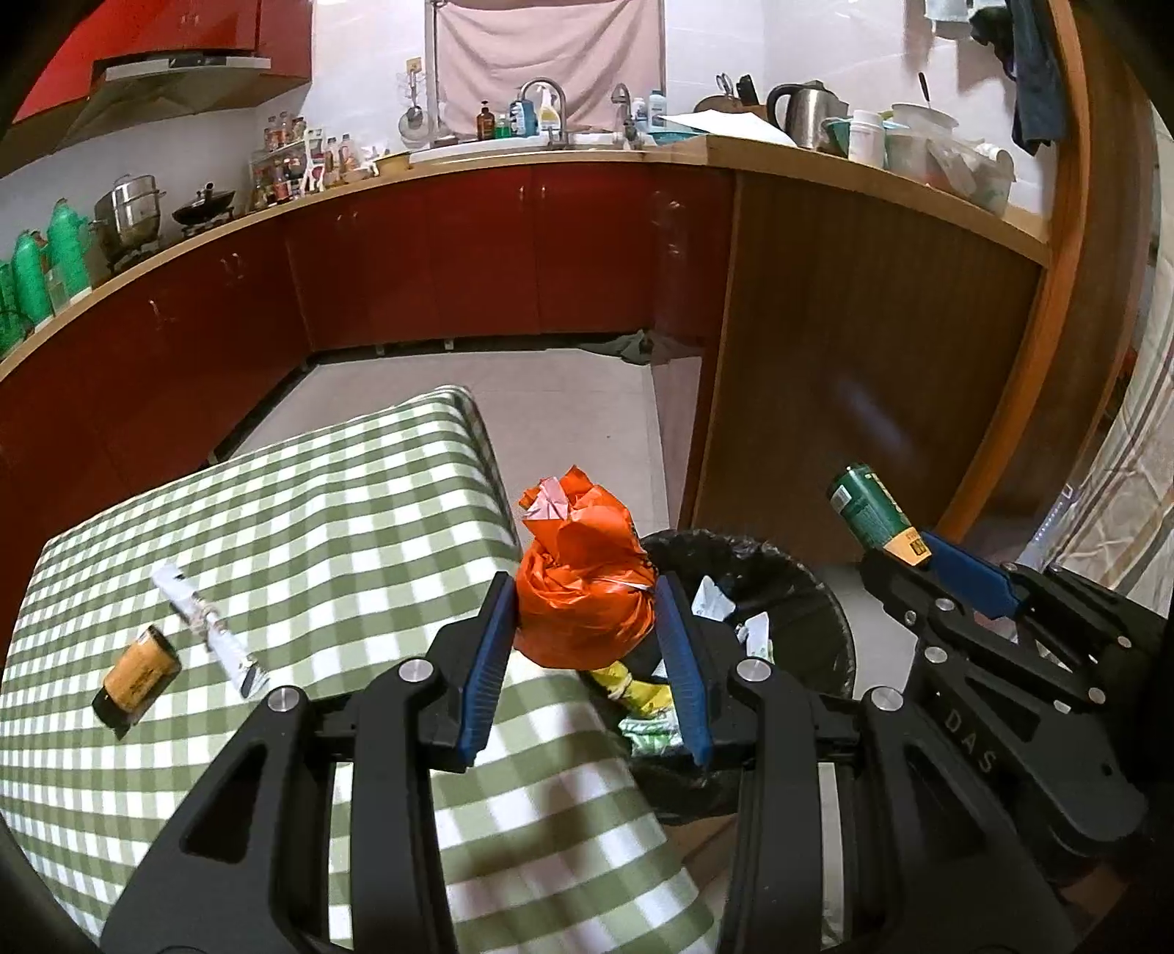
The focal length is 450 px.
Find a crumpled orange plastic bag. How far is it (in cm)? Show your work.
Location: (580, 580)
Edges: (520, 566), (655, 571)
Span in the image = sqrt((655 - 520)^2 + (571 - 566)^2) = 135 px
True span ≈ 3.5 cm
Depth = focal length * true span / span in the image = 450 * 3.5 / 135 = 11.7 cm
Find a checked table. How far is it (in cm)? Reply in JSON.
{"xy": [331, 514], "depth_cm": 23.7}
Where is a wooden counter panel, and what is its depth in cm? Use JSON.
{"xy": [844, 390], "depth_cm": 57.4}
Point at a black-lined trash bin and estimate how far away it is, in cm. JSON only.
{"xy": [808, 588], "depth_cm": 33.4}
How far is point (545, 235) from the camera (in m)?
1.437
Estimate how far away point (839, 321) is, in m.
0.507
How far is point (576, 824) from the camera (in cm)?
12.3
